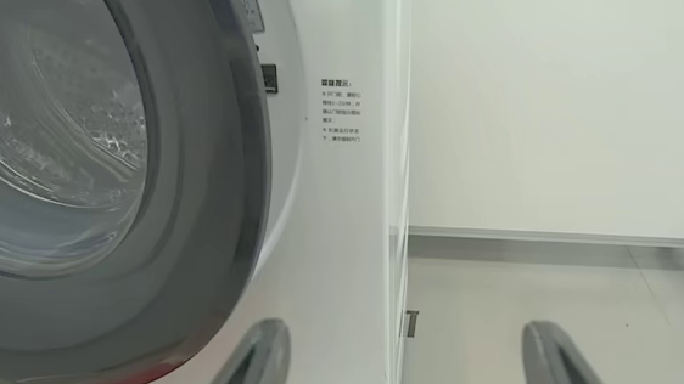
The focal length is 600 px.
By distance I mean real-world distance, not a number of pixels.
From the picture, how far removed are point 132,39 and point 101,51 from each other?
0.112 meters

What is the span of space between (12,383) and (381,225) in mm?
346

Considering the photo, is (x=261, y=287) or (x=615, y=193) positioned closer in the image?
(x=261, y=287)

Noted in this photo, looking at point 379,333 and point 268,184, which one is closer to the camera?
point 268,184

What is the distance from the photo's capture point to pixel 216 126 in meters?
0.394

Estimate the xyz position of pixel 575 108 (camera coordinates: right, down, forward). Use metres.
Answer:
(0.402, -0.144, 1.060)

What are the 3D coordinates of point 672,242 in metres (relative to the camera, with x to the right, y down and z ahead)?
(0.630, 0.089, 1.103)

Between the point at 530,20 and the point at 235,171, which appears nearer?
the point at 235,171

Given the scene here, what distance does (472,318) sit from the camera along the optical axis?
3.291 feet

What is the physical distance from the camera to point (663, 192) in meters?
1.074

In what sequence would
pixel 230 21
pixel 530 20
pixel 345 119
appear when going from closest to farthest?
1. pixel 230 21
2. pixel 345 119
3. pixel 530 20

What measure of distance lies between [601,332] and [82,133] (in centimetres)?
81.8

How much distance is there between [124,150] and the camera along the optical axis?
521 millimetres

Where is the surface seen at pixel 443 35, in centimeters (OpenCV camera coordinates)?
(17.0, -25.5, 106.3)

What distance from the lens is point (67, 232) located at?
1.791 feet

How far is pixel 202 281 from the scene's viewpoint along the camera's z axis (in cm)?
44.2

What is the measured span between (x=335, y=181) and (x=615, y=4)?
2.432 ft

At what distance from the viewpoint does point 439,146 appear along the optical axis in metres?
1.121

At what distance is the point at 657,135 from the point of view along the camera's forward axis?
1047mm

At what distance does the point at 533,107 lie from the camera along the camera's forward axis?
107.0 cm

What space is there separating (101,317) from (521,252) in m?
0.950

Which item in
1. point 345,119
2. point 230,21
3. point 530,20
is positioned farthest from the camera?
point 530,20

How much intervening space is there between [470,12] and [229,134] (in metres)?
0.754
